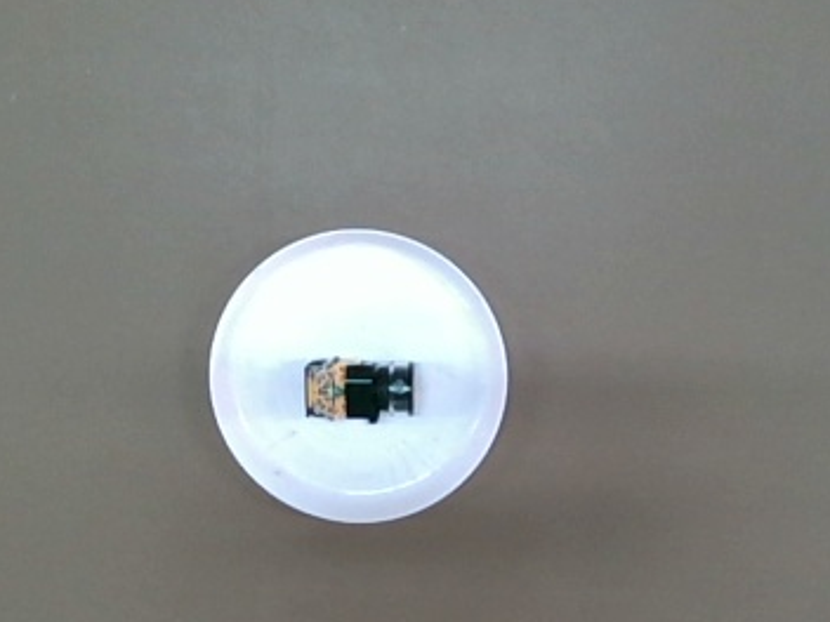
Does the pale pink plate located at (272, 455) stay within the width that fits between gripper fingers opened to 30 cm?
Yes

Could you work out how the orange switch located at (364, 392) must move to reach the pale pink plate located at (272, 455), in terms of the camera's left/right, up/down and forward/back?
Left 6.1 cm, down 4.1 cm and forward 3.3 cm

